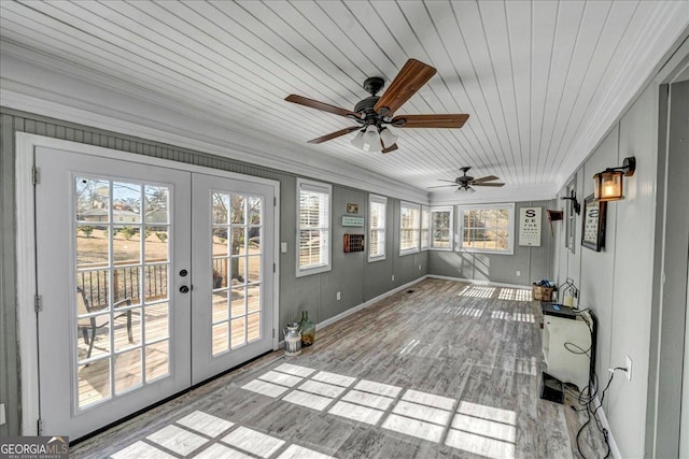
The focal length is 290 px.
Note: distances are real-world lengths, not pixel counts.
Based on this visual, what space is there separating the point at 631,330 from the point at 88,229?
359cm

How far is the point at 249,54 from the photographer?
5.80ft

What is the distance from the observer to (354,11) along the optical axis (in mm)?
1400

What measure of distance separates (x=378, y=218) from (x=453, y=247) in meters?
3.29

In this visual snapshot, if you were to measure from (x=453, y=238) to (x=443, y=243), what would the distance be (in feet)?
1.18

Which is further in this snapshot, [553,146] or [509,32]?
[553,146]

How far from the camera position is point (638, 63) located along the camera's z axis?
162 cm

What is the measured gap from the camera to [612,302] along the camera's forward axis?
218cm

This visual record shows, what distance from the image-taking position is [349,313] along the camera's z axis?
5.09 m

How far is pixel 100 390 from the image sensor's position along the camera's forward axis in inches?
85.4

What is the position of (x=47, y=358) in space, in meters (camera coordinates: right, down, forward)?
(-1.94, 0.85, 1.92)

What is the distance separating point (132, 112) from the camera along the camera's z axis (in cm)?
227

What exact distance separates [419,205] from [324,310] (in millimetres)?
4523

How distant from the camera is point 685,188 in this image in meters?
1.38

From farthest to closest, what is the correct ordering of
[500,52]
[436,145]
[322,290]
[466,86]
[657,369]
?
[322,290], [436,145], [466,86], [500,52], [657,369]

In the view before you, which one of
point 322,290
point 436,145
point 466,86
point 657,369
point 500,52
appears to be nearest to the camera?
point 657,369

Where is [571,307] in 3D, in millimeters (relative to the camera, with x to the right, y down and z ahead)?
(2451, 850, 3168)

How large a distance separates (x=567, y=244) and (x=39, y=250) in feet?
19.8

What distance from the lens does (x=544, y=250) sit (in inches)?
278

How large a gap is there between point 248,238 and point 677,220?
3259 millimetres

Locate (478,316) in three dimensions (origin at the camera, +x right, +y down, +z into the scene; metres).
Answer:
(2.32, 1.51, 5.06)

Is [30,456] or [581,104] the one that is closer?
[30,456]

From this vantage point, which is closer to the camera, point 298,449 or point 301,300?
point 298,449
